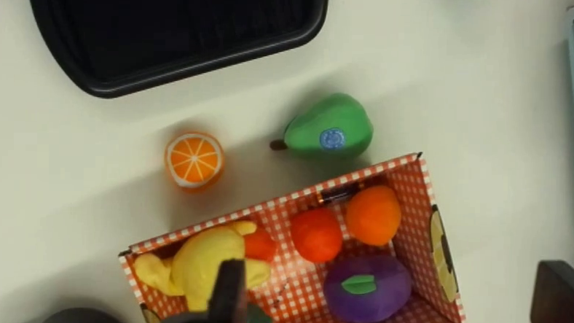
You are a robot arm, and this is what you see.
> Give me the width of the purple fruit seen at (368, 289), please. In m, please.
0.083 metres
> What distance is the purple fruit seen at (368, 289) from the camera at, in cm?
49.6 centimetres
